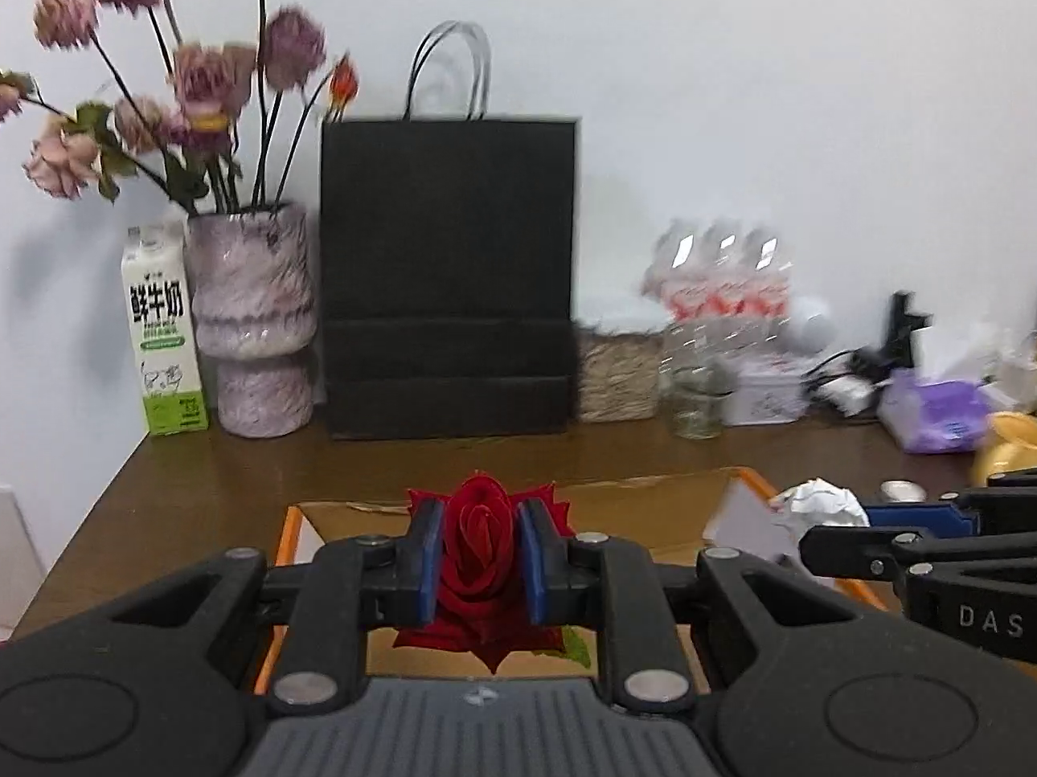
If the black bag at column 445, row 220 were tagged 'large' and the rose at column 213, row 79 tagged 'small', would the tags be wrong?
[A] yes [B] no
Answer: B
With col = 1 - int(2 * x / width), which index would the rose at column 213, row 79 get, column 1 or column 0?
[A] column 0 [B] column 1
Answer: B
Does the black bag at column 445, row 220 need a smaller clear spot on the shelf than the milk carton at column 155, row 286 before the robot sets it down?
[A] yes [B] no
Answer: B
